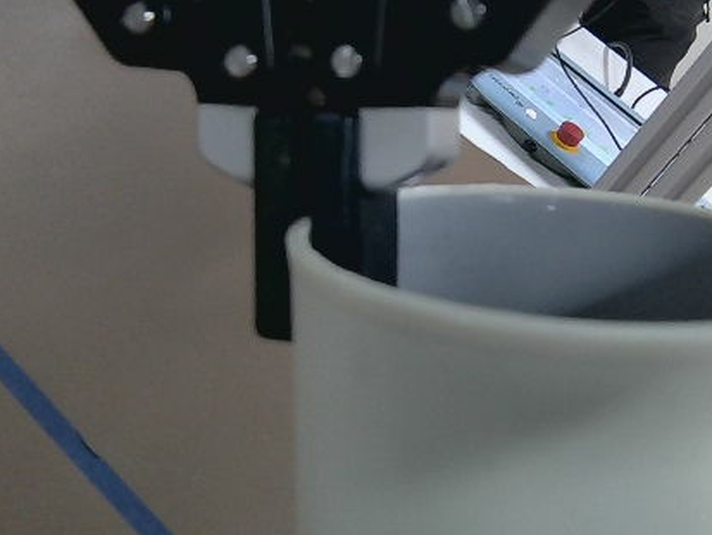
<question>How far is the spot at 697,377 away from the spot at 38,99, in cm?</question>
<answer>45.7 centimetres</answer>
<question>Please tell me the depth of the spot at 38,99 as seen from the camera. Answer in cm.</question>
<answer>47.4 centimetres</answer>
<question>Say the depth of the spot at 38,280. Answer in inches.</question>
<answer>15.4 inches</answer>
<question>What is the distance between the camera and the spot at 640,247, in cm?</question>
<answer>15.0 centimetres</answer>
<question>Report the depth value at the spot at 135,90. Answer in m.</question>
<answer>0.513 metres</answer>
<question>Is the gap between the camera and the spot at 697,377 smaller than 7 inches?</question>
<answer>yes</answer>
